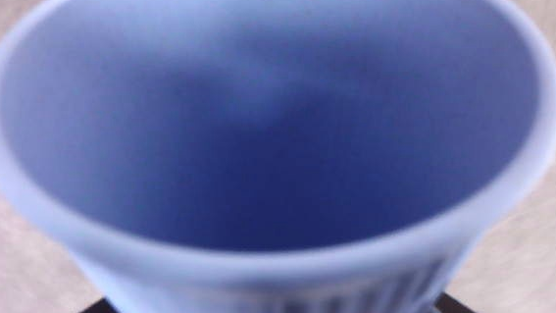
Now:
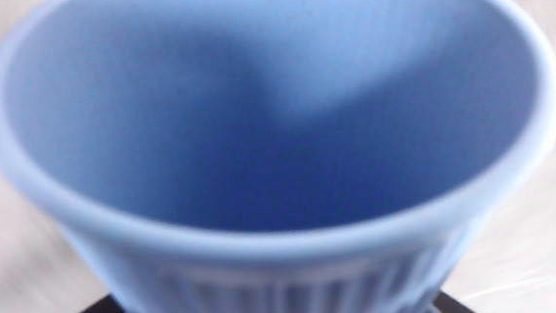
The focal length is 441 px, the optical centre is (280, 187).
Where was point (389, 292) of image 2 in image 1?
on the gripper
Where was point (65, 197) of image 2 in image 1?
moved
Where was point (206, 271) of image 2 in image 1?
moved
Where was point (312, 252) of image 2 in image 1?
moved
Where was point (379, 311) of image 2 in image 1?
moved
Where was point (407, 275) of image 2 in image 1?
on the gripper
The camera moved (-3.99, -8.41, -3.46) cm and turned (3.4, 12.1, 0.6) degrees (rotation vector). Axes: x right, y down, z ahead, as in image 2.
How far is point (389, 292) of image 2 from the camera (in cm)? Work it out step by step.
Same point in image 1: it moves with the camera, so can't triangulate
Estimated depth ≈ 6.2 cm
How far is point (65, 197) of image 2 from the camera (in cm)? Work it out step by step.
Same point in image 1: it moved, so can't triangulate
Estimated depth ≈ 5.5 cm
